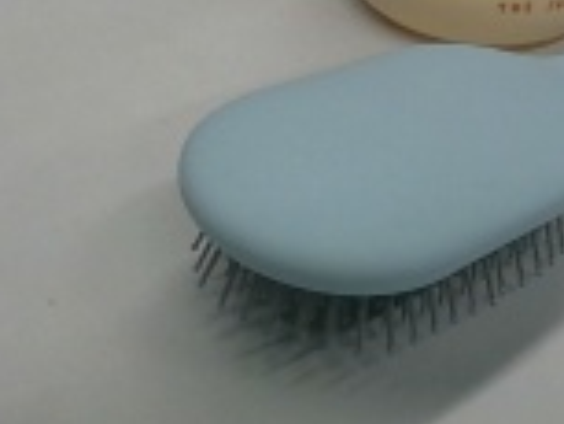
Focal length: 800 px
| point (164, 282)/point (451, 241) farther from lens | point (164, 282) |
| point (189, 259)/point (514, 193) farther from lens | point (189, 259) |
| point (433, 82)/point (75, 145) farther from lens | point (75, 145) |
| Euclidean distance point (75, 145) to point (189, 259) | 6.2 cm |
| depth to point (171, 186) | 23.5 cm |
